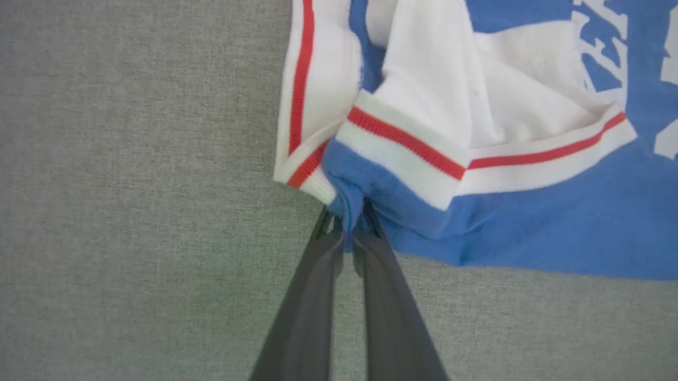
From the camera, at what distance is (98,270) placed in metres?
0.12

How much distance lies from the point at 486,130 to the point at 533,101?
0.02 metres

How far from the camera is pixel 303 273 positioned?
0.225 ft

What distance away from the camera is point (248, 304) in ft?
0.39

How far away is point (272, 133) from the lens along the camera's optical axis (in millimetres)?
117

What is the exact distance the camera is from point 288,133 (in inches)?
3.95

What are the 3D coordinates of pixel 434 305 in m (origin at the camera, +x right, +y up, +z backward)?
(0.047, -0.062, -0.126)

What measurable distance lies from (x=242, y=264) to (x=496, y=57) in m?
0.15

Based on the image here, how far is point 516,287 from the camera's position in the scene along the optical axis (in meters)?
0.13

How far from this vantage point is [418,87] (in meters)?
0.09

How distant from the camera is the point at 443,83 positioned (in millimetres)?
93

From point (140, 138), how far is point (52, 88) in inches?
1.98

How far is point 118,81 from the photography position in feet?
0.37

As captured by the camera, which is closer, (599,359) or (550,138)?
(550,138)

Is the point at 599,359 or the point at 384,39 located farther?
the point at 599,359

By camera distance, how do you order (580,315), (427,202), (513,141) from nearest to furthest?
(427,202) → (513,141) → (580,315)

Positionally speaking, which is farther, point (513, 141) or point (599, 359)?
point (599, 359)

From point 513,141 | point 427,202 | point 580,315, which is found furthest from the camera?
point 580,315

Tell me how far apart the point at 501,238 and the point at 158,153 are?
0.16 meters

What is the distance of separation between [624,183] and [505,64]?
0.08 metres

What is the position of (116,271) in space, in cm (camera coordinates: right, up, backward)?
(-10.3, -4.2, -11.5)

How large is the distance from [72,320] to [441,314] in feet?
0.59

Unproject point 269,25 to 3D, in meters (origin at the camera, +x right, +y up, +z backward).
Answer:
(-0.031, 0.071, -0.117)
